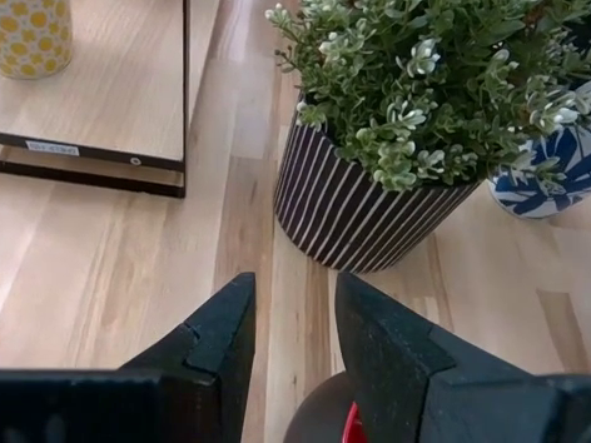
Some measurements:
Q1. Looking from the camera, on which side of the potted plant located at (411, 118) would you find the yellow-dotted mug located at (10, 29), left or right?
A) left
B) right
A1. A

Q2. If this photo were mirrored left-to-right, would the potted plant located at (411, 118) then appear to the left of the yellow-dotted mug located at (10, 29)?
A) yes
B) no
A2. A

